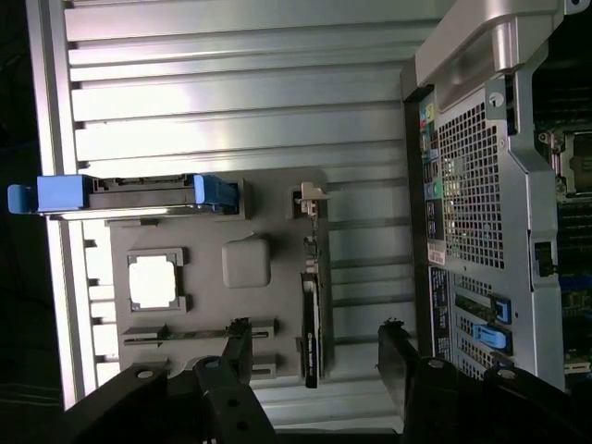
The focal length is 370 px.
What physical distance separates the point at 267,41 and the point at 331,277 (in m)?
0.247

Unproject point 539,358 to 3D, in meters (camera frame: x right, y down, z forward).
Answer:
(0.140, 0.076, 0.206)

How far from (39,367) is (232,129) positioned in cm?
133.1

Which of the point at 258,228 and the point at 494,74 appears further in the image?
the point at 258,228

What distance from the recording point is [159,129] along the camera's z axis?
0.367m

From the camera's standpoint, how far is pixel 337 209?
369mm

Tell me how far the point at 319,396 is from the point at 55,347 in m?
1.227

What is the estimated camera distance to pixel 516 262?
21.7cm

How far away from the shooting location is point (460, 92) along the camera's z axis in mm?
273

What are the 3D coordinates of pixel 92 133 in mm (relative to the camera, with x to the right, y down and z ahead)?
(-206, -94, 366)

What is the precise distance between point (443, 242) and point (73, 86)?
39.2 centimetres

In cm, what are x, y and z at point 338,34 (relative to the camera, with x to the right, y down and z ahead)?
(4.3, -19.2, 36.2)

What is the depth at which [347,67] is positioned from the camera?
1.191 ft

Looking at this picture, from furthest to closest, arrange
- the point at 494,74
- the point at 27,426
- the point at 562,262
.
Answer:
the point at 27,426 → the point at 562,262 → the point at 494,74

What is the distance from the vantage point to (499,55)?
211 millimetres

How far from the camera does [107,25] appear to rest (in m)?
0.364

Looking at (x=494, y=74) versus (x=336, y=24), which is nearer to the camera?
(x=494, y=74)

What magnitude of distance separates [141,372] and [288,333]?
0.281 metres

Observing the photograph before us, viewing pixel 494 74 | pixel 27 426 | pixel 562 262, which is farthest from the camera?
pixel 27 426

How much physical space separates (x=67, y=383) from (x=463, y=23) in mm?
471

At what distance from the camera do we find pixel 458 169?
0.282m

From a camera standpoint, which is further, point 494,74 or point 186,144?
point 186,144

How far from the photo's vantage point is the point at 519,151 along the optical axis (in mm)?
216
